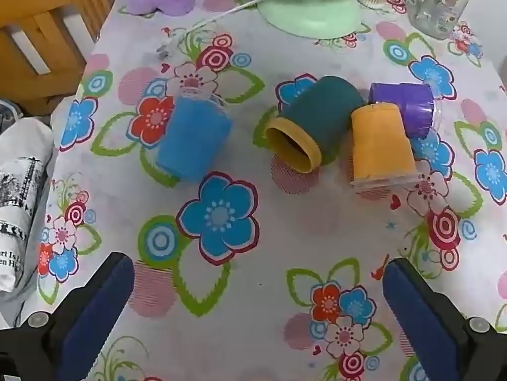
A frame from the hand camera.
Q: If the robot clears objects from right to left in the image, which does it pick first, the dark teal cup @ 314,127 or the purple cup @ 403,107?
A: The purple cup
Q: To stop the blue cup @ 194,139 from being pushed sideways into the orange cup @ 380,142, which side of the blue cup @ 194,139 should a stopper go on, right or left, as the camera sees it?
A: Right
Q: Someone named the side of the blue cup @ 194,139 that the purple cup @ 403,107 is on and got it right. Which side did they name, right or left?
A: Right
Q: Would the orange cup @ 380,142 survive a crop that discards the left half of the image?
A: Yes
